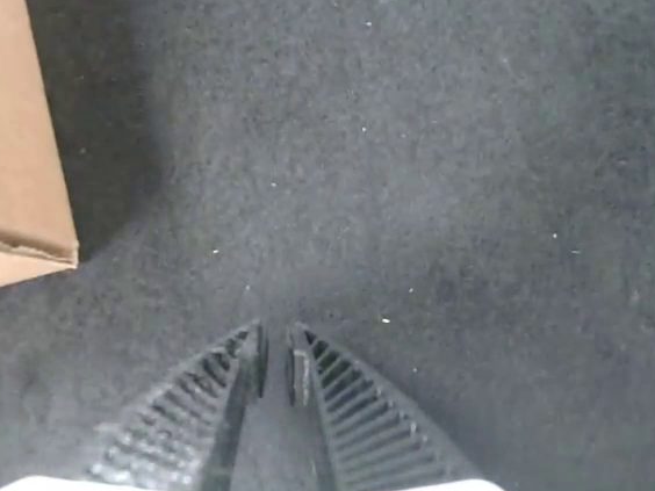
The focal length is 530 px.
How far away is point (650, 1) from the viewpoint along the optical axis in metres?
0.144

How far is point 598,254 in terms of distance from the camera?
5.41 inches

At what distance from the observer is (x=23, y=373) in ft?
0.433

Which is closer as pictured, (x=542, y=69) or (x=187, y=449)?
(x=187, y=449)

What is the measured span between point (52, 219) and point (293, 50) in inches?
2.97

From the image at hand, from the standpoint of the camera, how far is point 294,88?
14.2 cm

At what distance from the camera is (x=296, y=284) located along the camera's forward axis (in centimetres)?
13.6

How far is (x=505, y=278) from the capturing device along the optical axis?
13.7 cm

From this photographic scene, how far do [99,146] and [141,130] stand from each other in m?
0.012

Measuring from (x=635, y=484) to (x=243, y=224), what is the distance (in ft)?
0.386

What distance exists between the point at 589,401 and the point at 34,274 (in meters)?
0.142

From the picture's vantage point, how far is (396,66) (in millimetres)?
143

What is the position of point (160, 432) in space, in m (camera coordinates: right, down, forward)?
(-0.029, 0.033, 0.092)

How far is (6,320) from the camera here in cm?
13.3

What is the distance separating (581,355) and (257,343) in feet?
0.266

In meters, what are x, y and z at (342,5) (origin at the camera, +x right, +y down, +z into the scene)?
(0.004, -0.065, 0.145)

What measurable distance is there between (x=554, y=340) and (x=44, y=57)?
15.3 cm

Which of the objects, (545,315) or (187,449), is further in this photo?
(545,315)

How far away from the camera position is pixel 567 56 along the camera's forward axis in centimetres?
14.3

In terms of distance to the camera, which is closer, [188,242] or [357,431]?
[357,431]

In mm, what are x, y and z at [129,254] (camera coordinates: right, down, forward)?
(-52, 2, 137)
